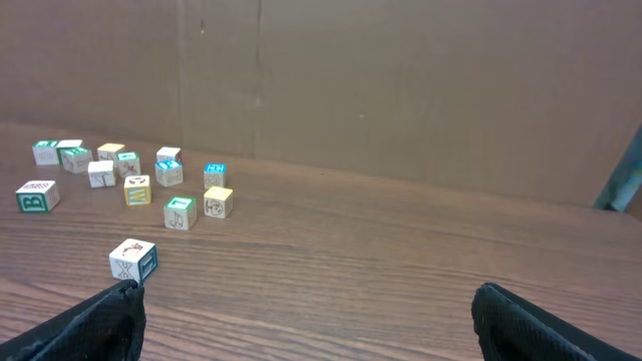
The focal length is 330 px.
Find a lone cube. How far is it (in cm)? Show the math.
Pixel: (133, 262)
Opposite edges: (109, 256), (157, 264)
Apparent size = sqrt((157 - 109)**2 + (264 - 256)**2) = 49 px
Real size ~ 4.6 cm
Depth = focal length * real size / apparent size = 330 * 4.6 / 49 = 31.0 cm
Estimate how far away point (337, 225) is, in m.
0.466
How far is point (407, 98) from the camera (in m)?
0.576
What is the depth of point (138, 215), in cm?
43.1
